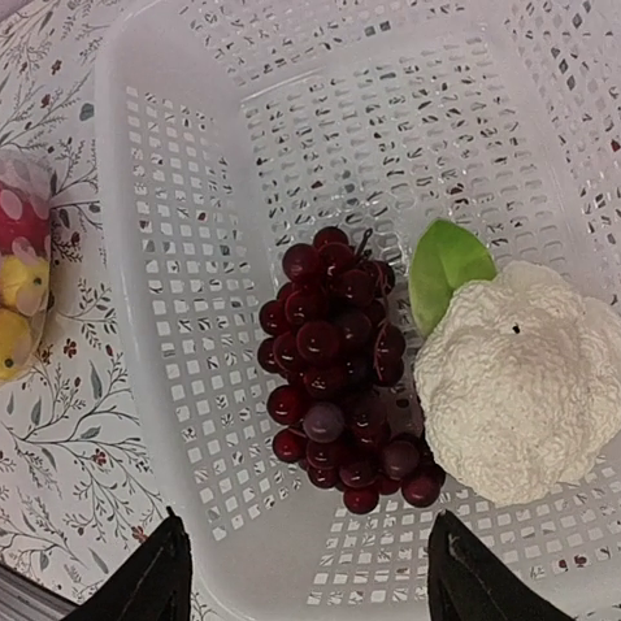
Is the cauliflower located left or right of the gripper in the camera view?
right
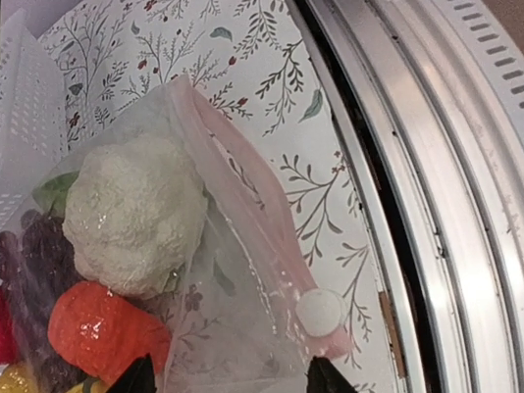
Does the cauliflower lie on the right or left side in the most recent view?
left
